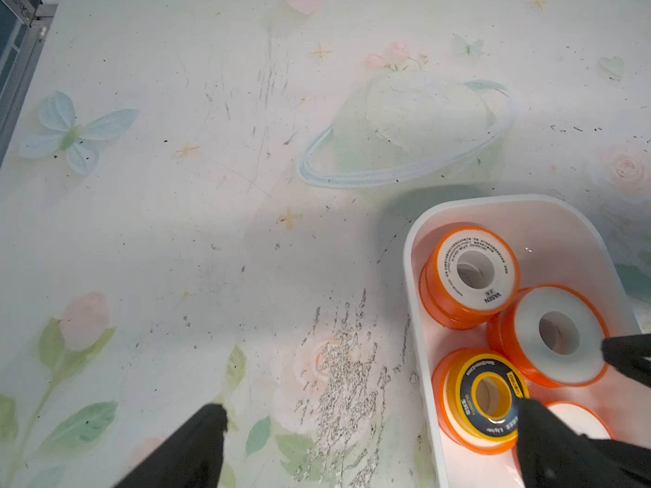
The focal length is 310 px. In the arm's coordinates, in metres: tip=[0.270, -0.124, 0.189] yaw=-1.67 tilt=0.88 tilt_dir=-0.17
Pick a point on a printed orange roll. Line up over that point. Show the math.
Printed orange roll: at (479, 386)
Going straight down, the gripper lands at: (350, 382)
Gap right in the picture ≈ 0.098 m
Gap up in the picture ≈ -0.002 m
Picture right, in the arm's axes = (cos(yaw), sin(yaw)) = (cos(-1.67), sin(-1.67)) = (-0.099, -0.995)
Picture up, in the arm's axes = (-sin(yaw), cos(yaw)) = (0.995, -0.099)
Move = gap right × picture right + gap up × picture up = 0.098 × (-0.099, -0.995) + (-0.002) × (0.995, -0.099) = (-0.012, -0.097) m
Target = tip + move = (0.270, -0.124) + (-0.012, -0.097) = (0.258, -0.221) m
Distance to move = √((-0.012)² + (-0.097)²) = 0.098 m
Already lined up (within 0.02 m)? 0.098 ≥ 0.02, so no
